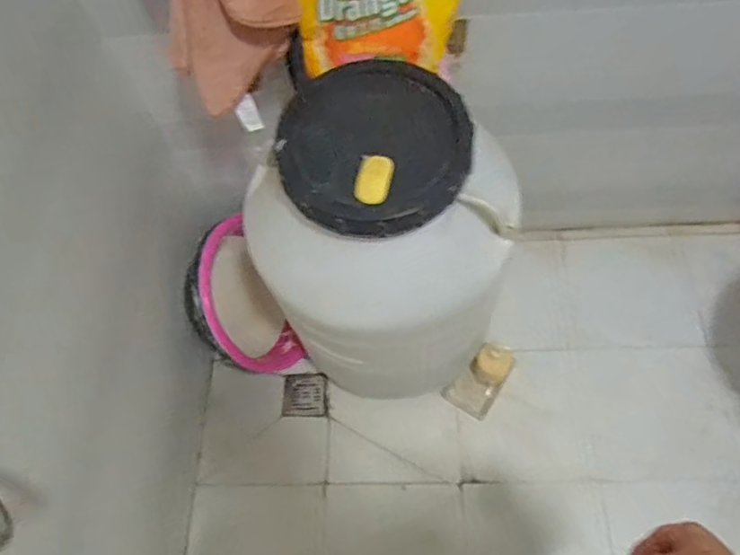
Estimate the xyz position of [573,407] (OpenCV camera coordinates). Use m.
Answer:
(0.462, 0.295, 1.291)

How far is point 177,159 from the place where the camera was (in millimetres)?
1167

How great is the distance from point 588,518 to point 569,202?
0.92 metres

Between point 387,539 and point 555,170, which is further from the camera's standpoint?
point 555,170

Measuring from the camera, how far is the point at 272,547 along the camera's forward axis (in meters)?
1.20

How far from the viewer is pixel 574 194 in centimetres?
171.2

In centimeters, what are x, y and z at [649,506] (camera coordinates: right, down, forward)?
(58.5, 47.8, 118.8)

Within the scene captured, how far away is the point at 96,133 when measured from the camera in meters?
0.93

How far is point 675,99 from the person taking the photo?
1425 millimetres

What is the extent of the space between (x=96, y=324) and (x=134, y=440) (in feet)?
0.82

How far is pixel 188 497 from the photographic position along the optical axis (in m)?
1.23

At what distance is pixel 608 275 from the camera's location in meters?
1.42

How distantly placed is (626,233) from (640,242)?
0.30m

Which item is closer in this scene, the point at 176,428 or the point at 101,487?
the point at 101,487

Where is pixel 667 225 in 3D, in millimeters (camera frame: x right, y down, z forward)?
(839, -145, 1599)

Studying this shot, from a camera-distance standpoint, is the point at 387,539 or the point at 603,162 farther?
the point at 603,162

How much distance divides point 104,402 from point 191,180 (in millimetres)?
489

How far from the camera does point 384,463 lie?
1282 millimetres

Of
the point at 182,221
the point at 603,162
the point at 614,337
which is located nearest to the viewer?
the point at 182,221

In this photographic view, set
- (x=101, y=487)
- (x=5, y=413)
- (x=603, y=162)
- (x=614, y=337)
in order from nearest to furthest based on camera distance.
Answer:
(x=5, y=413) < (x=101, y=487) < (x=614, y=337) < (x=603, y=162)

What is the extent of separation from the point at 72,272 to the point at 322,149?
17.45 inches

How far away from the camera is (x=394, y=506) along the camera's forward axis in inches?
48.90

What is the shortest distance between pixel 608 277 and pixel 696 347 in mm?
250
